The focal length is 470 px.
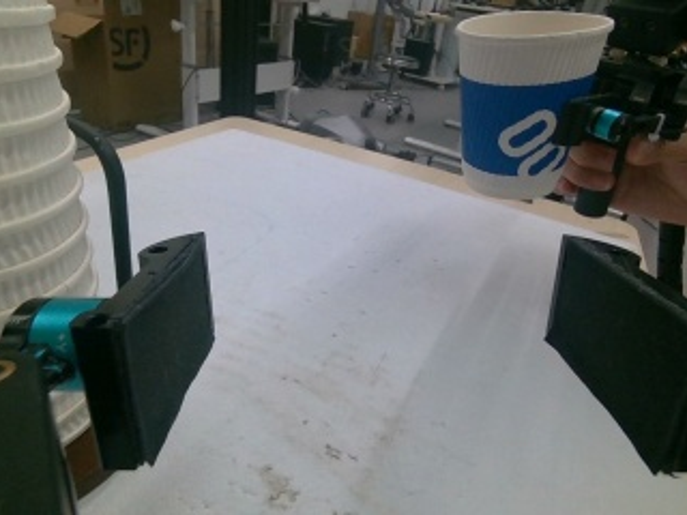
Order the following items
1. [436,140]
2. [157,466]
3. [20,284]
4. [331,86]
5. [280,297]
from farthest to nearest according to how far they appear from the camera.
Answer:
[331,86]
[436,140]
[280,297]
[157,466]
[20,284]

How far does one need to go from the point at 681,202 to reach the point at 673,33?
0.387 feet

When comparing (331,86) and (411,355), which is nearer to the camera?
(411,355)

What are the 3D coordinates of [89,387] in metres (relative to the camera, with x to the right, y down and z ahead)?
(-0.038, 0.020, 0.069)

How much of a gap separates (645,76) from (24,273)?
0.335 metres

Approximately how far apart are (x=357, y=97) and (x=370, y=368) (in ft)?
12.181

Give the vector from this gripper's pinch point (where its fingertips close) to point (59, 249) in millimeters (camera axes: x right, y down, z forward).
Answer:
(-105, -10, 43)

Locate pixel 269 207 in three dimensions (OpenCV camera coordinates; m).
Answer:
(-0.069, -0.047, 0.434)

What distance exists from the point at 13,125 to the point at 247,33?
1.326 meters

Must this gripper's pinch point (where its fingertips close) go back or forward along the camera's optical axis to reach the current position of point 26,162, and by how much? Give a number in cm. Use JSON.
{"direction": "forward", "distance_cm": 2.3}

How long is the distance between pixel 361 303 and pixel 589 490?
0.166 meters

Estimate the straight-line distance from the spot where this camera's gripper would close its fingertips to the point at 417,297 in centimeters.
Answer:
23.1

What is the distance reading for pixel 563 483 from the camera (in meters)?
0.220

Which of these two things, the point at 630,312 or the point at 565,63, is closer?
the point at 630,312

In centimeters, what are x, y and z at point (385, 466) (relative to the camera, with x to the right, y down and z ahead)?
(1.9, 9.7, 21.6)

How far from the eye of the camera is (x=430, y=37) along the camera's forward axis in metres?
4.462

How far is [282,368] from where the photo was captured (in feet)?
0.854

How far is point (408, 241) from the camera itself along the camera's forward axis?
41.2 centimetres

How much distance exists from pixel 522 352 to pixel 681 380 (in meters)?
0.246

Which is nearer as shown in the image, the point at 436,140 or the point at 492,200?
the point at 492,200

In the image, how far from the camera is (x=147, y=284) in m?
0.080

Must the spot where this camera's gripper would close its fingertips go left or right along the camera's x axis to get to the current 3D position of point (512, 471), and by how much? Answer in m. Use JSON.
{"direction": "right", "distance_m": 0.072}

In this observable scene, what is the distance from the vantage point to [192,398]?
234mm

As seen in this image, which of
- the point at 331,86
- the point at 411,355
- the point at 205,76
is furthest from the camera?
the point at 331,86

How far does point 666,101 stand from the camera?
269 mm

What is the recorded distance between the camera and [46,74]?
13.7 cm

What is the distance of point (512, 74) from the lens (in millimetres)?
232
